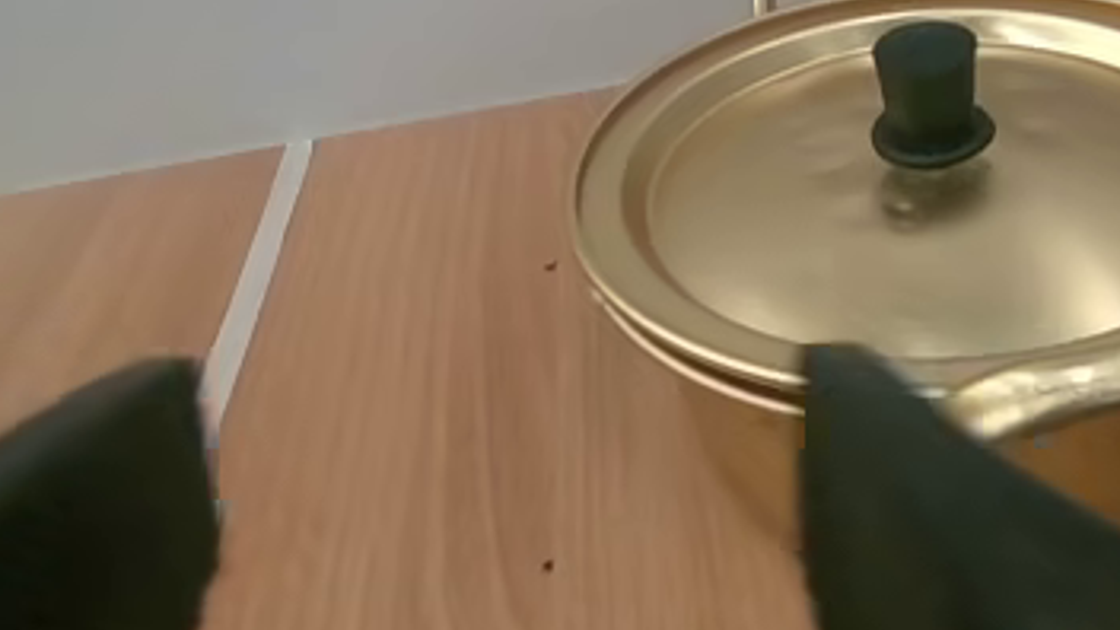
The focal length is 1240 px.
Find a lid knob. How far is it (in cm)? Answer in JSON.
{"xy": [927, 128], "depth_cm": 27.8}
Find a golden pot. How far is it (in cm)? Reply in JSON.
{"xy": [1061, 198], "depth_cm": 26.2}
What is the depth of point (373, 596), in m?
0.29
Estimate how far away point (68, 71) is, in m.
0.48
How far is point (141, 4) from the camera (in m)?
0.47
